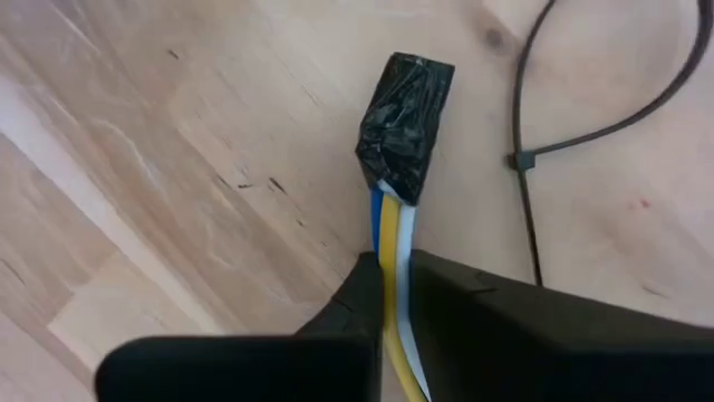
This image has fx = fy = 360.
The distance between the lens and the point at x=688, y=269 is 4 inches.
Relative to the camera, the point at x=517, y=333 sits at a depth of 2 inches.
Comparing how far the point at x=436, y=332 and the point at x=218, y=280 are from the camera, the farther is the point at x=218, y=280.
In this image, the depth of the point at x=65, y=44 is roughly 4 inches.
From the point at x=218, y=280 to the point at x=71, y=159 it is 2 inches.
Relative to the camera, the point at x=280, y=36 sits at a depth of 4 inches.
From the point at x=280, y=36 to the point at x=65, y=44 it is 2 inches.
